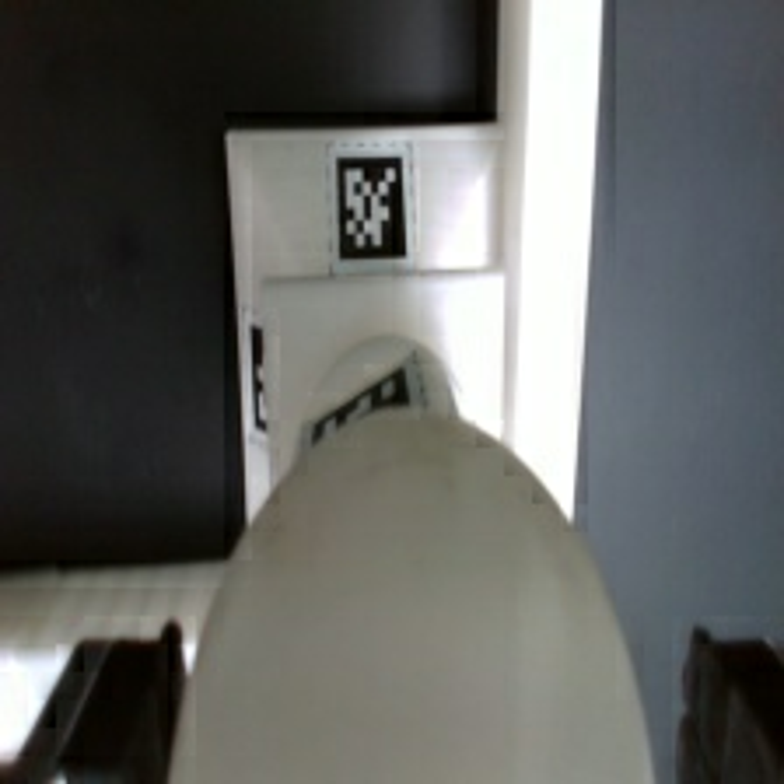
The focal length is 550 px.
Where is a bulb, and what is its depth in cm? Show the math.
Location: (421, 579)
Endpoints: (218, 589), (603, 589)
Size in the image = 603 - 218 = 385 px
Physical size ~ 4.8 cm
Depth = focal length * physical size / size in the image = 550 * 4.8 / 385 = 6.9 cm
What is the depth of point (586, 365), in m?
0.20
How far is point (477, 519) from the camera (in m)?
0.07
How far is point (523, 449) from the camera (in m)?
0.18
